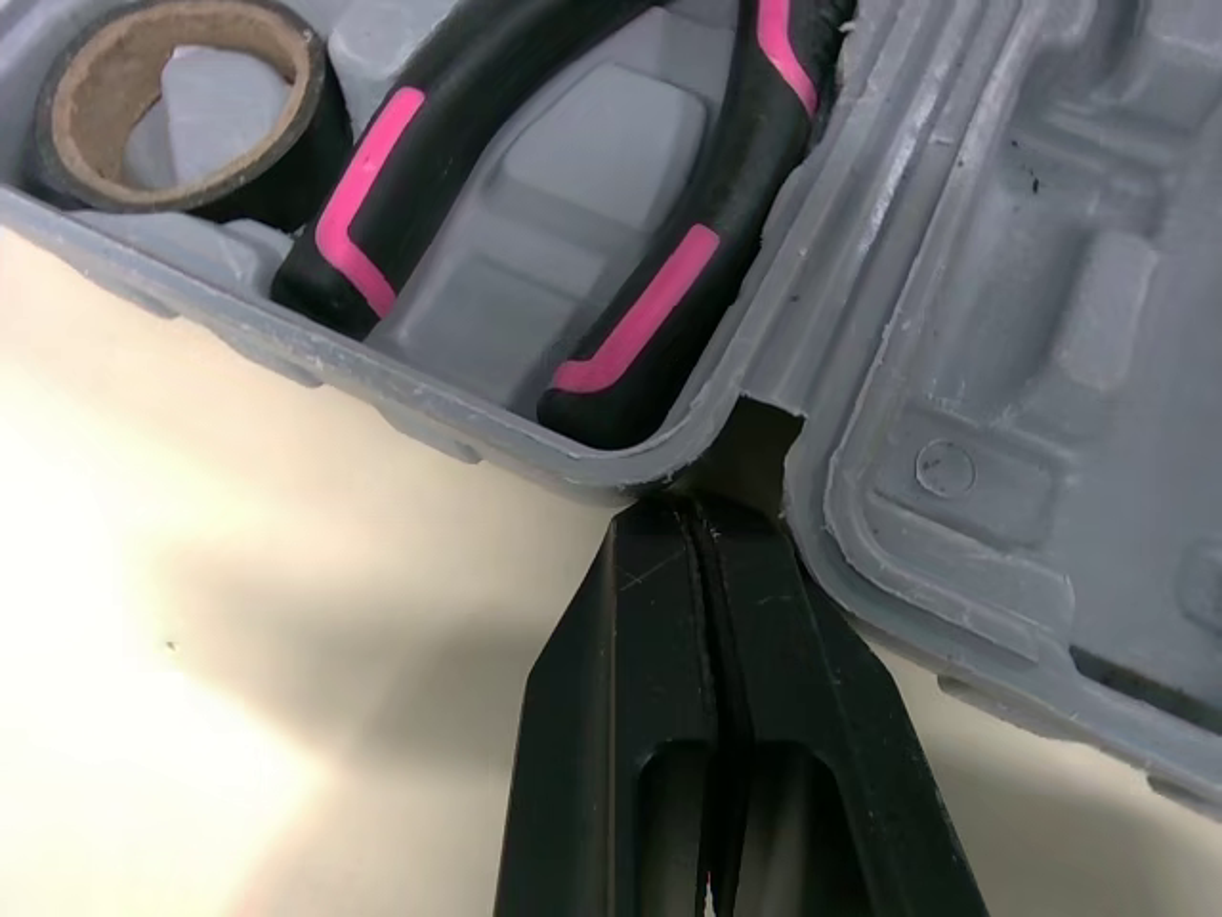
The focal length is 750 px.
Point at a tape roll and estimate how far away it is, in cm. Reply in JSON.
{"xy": [104, 85], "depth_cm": 10.7}
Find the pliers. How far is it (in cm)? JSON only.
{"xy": [493, 52], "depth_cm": 10.4}
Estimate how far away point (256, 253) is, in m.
0.096
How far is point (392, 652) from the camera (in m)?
0.098
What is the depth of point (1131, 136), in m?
0.110
